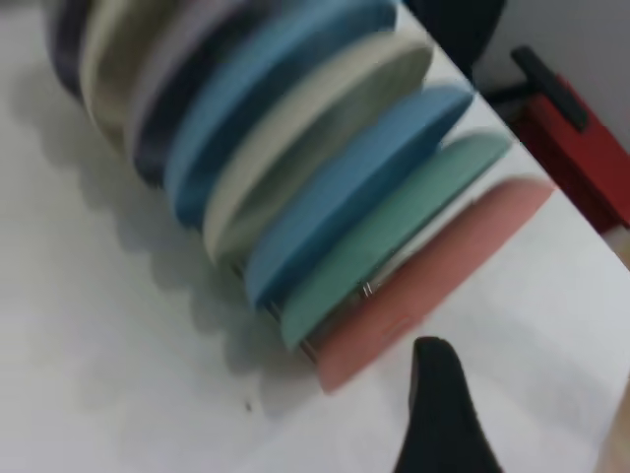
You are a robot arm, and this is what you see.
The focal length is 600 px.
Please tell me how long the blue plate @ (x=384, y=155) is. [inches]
6.5 inches.
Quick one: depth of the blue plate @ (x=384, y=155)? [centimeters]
29.9 centimeters.
